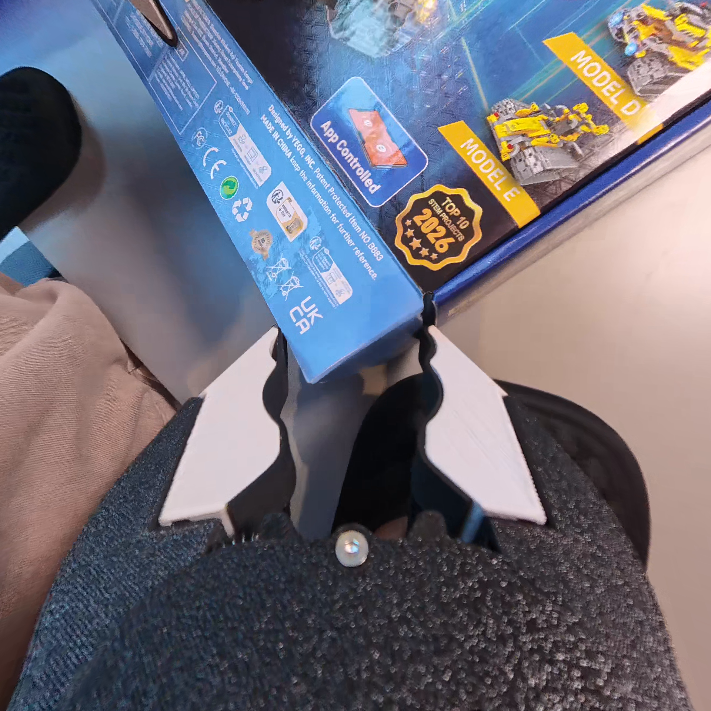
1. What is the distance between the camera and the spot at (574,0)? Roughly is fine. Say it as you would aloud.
Ten centimetres
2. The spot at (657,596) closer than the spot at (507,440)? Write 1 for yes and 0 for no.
0
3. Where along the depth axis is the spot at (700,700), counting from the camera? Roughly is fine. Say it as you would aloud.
Twelve centimetres
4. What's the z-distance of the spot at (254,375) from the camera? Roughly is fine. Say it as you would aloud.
Ten centimetres
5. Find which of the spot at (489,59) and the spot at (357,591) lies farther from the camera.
The spot at (489,59)
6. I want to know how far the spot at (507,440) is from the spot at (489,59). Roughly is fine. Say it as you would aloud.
Thirteen centimetres
